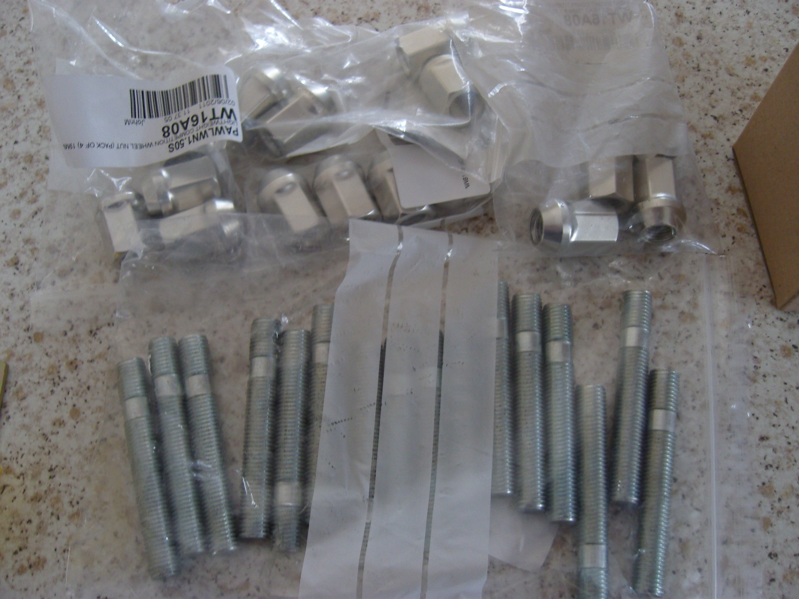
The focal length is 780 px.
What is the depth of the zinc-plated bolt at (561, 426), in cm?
29.6
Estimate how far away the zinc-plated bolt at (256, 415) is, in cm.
29.5
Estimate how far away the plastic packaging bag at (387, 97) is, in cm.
32.2
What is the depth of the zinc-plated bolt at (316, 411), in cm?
29.6
